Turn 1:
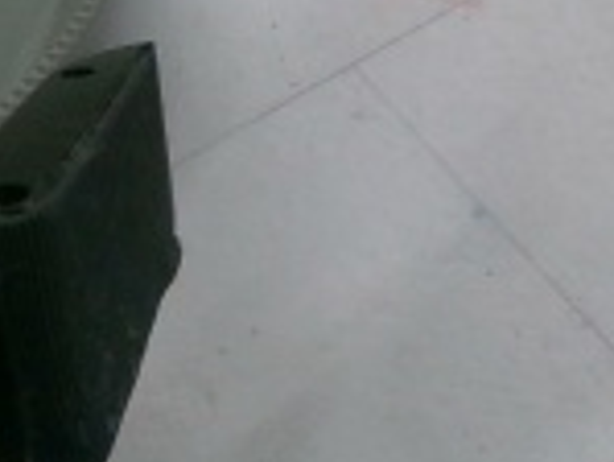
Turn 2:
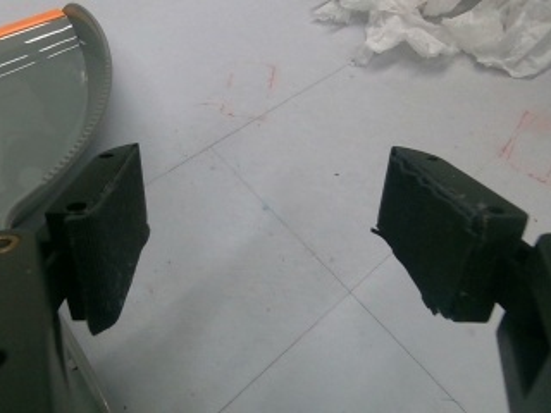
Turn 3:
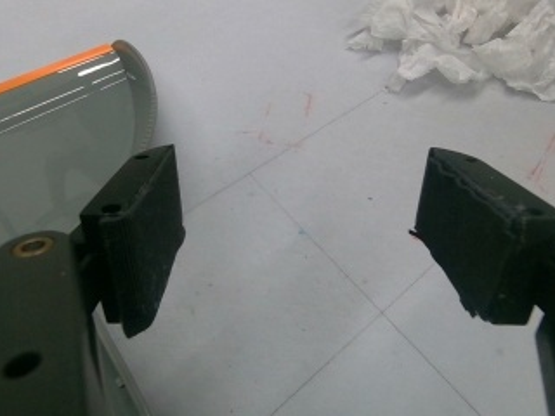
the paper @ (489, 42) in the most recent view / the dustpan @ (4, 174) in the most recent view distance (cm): 29.1
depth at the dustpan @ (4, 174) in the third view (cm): 19.3
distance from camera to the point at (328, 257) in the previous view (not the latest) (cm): 16.2
